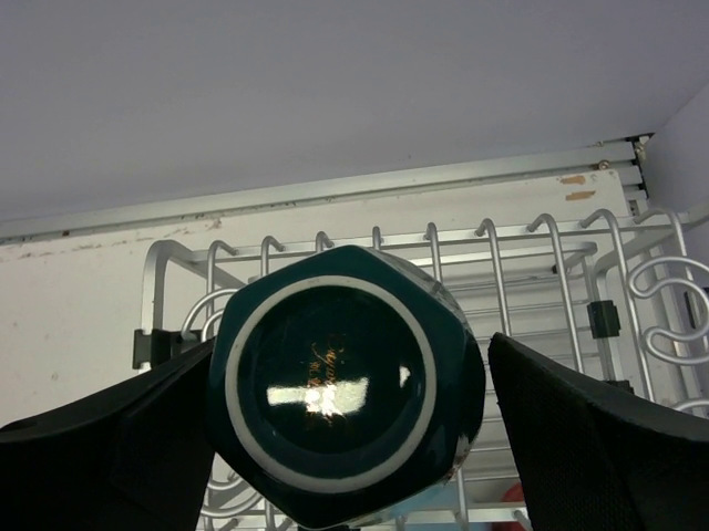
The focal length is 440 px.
> what is distance of the dark teal mug at (346, 398) to the camera
Roughly is fine.
0.10 m
